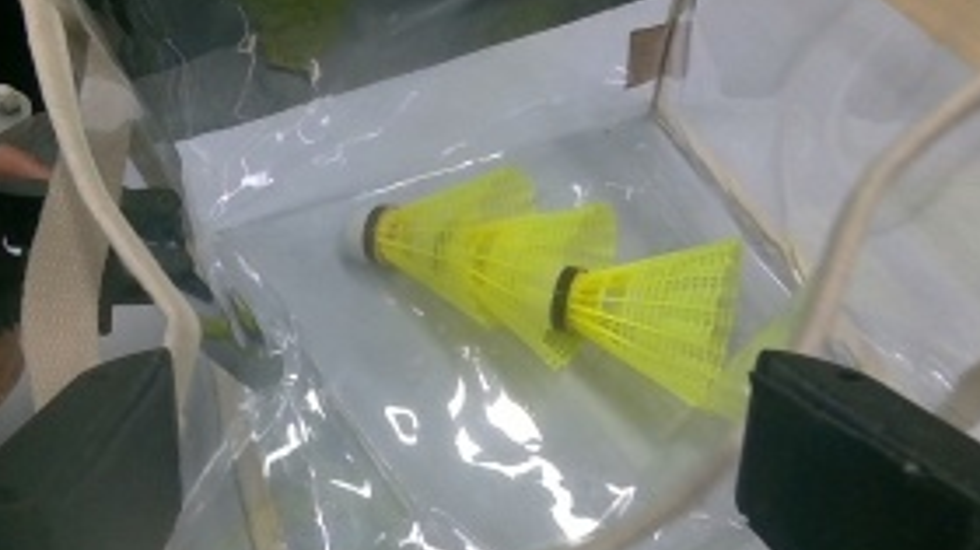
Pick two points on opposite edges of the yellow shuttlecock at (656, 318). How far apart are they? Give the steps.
Physical span ≈ 6.4 cm
Opposite edges: (553, 310), (731, 325)
Apparent span = √((731 − 553)² + (325 − 310)²) = 179 px
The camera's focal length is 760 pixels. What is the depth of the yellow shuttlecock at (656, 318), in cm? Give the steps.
Distance from the camera = focal length × physical span ÷ apparent span = 760 × 6.4 ÷ 179 = 27.2 cm
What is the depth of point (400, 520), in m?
0.279
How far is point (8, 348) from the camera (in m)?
0.231
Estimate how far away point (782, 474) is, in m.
0.090
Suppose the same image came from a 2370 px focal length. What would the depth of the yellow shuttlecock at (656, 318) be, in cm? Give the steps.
Distance from the camera = focal length × physical span ÷ apparent span = 2370 × 6.4 ÷ 179 = 84.7 cm
